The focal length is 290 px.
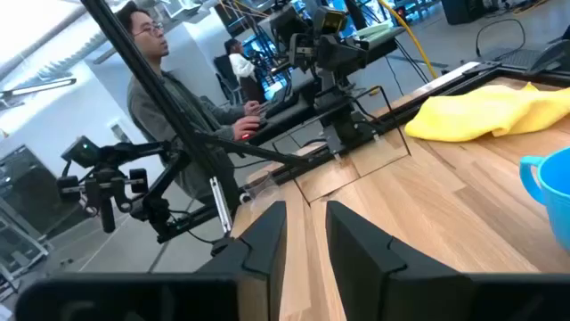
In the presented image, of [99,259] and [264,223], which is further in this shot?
[99,259]

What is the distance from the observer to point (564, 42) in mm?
559

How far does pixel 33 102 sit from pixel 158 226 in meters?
5.007

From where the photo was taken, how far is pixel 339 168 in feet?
2.240

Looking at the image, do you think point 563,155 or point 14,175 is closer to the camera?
point 563,155

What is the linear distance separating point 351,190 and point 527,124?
30.5 cm

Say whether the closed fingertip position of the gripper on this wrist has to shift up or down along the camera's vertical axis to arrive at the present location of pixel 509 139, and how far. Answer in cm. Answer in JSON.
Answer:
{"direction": "up", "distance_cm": 5.6}

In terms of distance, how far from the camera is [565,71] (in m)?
0.531

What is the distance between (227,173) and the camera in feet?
2.676

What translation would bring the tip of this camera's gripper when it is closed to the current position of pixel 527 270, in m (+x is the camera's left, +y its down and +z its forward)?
(-0.240, 0.092, 0.184)

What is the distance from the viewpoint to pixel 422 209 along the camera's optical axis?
1.434 feet

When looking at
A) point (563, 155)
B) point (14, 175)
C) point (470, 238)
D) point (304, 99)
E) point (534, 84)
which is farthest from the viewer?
point (14, 175)

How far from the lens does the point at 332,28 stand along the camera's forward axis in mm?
582

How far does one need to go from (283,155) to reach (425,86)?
457 mm

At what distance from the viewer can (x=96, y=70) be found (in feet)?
15.335

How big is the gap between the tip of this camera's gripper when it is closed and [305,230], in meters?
0.449

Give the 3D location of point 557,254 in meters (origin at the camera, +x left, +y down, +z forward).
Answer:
(-0.281, 0.095, 0.294)

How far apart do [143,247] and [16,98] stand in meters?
3.258

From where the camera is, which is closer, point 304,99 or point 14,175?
point 304,99

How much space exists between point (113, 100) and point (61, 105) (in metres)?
0.738

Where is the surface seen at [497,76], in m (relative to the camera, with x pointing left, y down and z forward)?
(-0.506, -0.203, 0.675)

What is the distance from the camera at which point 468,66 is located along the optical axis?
0.774 meters

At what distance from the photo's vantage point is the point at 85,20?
4.282 meters

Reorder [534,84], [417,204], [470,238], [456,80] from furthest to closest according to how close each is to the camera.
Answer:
1. [456,80]
2. [534,84]
3. [417,204]
4. [470,238]

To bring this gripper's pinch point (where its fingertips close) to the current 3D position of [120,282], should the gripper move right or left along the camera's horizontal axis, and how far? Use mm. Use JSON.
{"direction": "left", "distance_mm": 31}

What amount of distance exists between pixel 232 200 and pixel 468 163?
1.869 feet

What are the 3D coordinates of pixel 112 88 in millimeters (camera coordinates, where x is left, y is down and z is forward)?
(2824, -1217, 4753)
